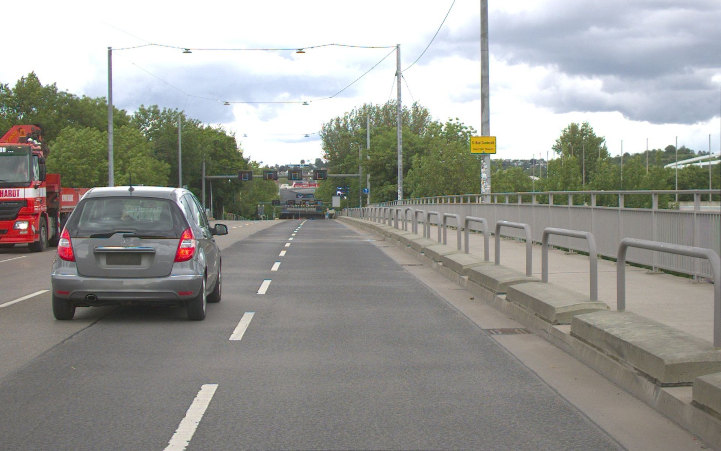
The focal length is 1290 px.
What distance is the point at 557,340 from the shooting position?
1314 centimetres

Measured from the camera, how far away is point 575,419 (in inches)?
355

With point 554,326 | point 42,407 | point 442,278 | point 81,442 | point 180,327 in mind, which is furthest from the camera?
point 442,278

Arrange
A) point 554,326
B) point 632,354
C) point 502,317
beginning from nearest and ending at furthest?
point 632,354, point 554,326, point 502,317

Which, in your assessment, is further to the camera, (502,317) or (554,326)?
(502,317)

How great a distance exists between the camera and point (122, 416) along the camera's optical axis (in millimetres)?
8952

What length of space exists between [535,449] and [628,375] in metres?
2.42

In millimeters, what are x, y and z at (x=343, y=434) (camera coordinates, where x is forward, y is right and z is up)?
(8407, -99, -1385)

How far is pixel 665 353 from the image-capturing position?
972 centimetres

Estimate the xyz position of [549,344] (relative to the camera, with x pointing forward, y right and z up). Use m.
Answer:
(13.46, 2.01, -1.29)

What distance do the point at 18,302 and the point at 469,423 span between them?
10.7m

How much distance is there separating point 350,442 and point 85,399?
2506 millimetres

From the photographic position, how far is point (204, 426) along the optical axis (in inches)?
337

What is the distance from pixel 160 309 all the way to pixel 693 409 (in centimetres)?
691

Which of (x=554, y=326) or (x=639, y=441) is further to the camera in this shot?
(x=554, y=326)

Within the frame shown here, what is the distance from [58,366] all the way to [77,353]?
2.84ft

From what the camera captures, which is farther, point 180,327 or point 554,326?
point 180,327

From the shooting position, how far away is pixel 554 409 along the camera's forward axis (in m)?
9.40

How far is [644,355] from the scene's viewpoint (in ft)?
32.4

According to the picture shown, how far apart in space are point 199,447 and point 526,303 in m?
8.11

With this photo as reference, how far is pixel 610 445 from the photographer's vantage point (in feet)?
26.6

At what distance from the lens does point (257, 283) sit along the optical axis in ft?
73.0

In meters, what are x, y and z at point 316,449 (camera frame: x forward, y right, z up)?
(7.92, -0.26, -1.40)
